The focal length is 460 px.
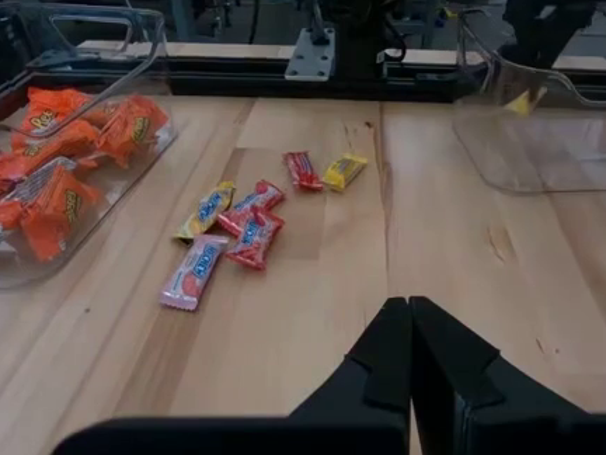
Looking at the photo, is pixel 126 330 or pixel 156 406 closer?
pixel 156 406

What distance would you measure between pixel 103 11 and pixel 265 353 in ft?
1.14

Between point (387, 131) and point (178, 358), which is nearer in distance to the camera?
point (178, 358)

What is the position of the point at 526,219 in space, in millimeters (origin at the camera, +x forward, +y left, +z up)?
(334, -174, 6)

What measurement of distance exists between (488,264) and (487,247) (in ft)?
0.06

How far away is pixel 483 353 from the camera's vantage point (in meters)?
0.07

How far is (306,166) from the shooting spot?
394mm

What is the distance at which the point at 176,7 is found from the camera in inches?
102.79

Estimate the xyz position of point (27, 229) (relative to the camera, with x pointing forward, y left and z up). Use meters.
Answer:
(0.310, 0.173, -0.002)

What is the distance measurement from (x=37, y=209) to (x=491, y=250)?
1.004ft

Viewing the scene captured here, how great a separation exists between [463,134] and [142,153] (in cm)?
30.0

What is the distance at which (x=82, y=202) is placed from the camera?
34.2cm

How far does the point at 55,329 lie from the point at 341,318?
165 mm

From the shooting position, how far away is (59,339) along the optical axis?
272 millimetres

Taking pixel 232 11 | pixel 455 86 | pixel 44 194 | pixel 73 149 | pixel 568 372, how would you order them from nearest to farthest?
1. pixel 568 372
2. pixel 44 194
3. pixel 73 149
4. pixel 455 86
5. pixel 232 11

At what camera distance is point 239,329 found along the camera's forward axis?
0.27 meters

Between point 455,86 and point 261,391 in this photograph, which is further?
point 455,86

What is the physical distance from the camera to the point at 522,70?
298 millimetres

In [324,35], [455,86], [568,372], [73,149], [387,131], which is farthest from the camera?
[324,35]

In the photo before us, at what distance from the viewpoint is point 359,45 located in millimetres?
491

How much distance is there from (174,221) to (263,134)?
14.7cm

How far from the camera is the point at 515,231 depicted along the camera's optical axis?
325 millimetres

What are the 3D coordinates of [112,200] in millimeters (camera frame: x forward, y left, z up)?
(376, 147, 21)
